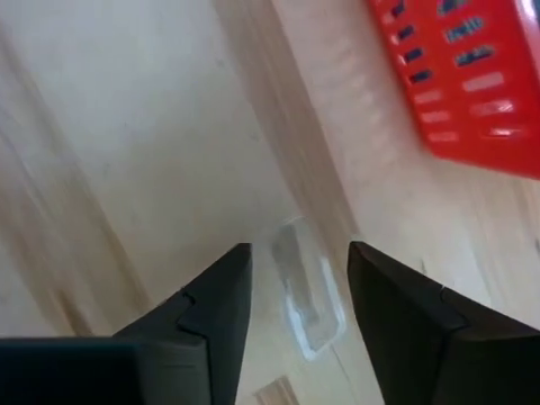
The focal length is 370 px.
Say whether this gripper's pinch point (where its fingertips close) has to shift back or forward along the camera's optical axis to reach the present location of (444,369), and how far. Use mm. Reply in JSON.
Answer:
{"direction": "back", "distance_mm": 51}

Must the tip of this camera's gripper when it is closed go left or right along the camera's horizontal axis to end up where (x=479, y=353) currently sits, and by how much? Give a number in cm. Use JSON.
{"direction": "right", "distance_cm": 1.8}

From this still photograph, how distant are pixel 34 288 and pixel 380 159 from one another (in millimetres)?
113

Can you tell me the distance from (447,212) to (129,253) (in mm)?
112

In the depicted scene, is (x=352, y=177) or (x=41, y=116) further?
(x=352, y=177)

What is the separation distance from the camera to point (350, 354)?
0.416 feet

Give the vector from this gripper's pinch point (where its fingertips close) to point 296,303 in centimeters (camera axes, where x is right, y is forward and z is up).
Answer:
(-0.3, 1.1, -1.5)

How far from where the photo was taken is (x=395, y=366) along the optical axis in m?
0.08

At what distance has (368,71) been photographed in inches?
4.93

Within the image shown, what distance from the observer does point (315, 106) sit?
12.0cm

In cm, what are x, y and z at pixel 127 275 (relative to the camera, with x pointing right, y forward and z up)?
(-4.1, 10.5, -2.1)

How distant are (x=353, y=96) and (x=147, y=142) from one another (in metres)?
0.07

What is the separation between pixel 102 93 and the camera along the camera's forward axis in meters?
0.10

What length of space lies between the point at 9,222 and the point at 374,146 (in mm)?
112

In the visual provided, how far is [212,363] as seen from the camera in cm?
6.1

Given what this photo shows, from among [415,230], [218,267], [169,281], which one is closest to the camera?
[218,267]

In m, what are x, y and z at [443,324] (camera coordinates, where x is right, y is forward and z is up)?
(0.029, 0.060, -0.020)

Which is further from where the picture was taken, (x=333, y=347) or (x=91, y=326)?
(x=333, y=347)

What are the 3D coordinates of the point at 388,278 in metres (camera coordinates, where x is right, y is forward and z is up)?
(0.026, 0.079, -0.016)

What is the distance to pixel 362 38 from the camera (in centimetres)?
12.4

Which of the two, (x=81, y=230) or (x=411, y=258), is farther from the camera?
(x=411, y=258)

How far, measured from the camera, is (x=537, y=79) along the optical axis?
3.01 inches

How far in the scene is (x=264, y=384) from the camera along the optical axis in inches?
4.63

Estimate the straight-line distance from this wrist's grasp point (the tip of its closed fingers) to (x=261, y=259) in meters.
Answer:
0.02

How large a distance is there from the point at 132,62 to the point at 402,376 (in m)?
0.10

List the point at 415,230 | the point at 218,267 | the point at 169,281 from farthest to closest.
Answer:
1. the point at 415,230
2. the point at 169,281
3. the point at 218,267
